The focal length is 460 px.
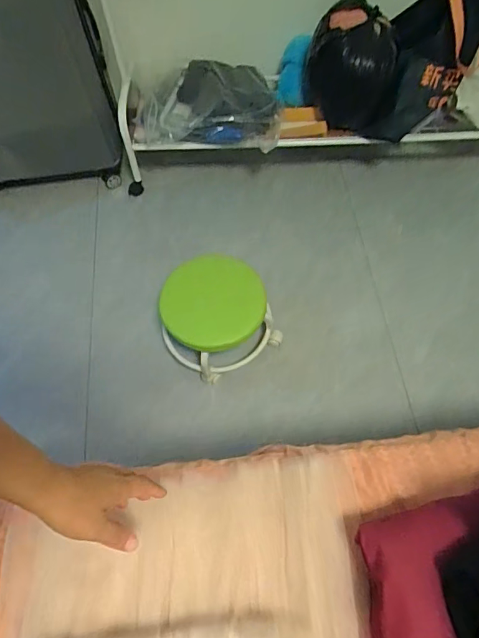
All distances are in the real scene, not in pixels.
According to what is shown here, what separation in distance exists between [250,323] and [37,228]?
955mm

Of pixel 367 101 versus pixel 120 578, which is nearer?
pixel 120 578

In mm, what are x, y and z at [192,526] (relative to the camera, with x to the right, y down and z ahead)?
(-53, 235, 521)

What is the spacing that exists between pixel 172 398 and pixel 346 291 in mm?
580

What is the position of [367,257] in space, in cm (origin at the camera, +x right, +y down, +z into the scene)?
(37.9, -18.4, 136.3)

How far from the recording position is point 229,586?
1.623 ft

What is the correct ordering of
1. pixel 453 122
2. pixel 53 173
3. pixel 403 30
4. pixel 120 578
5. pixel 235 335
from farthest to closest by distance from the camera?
pixel 53 173
pixel 453 122
pixel 403 30
pixel 235 335
pixel 120 578

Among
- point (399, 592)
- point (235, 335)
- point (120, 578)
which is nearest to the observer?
point (399, 592)

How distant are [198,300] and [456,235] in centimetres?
77.6

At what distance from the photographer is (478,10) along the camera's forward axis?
41.24 inches

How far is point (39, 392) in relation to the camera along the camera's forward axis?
4.631ft

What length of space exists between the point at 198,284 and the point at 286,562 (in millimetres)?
719

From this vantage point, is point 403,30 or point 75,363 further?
point 75,363

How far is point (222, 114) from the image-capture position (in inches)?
48.53

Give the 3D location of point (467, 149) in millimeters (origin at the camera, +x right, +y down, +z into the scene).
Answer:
(744, -556, 1496)

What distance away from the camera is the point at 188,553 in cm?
50.9

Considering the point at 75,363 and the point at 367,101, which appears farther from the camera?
the point at 75,363

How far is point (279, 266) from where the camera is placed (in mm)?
1382

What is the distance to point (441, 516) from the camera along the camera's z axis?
1.583ft

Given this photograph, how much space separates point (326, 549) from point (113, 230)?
1287 mm

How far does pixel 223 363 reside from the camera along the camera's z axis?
115.6 centimetres

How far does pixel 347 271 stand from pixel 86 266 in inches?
34.73

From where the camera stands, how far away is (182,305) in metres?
1.110
